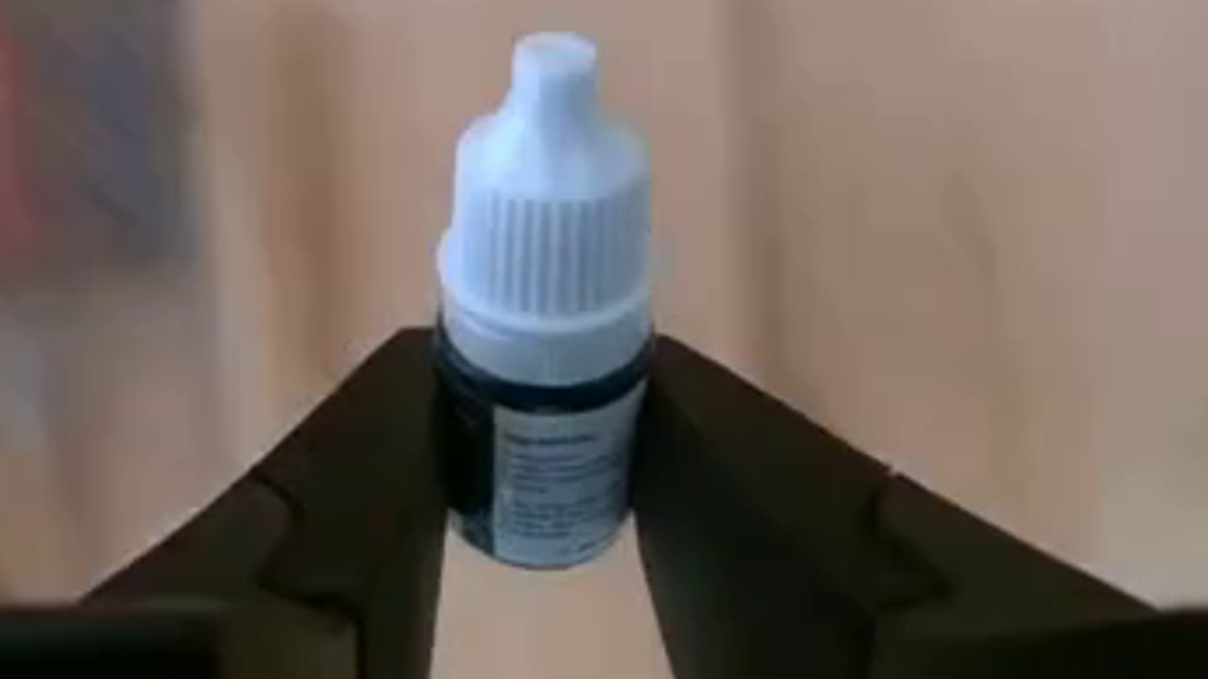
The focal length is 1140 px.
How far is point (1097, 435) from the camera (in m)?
0.153
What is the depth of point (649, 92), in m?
0.177
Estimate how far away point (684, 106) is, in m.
0.175
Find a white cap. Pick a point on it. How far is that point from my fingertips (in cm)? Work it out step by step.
Where the fingertips would meet: at (542, 394), depth ≈ 11.0 cm
White cap: at (547, 239), depth ≈ 8.4 cm
Ahead = object depth - fingertip depth = 8.4 - 11.0 = -2.6 cm
Right of the fingertips ≈ -0.2 cm
Down from the fingertips ≈ -1.6 cm
Straight-line distance = √(ahead² + right² + down²) = √((-2.6)² + (-0.2)² + (-1.6)²) = 3.1 cm
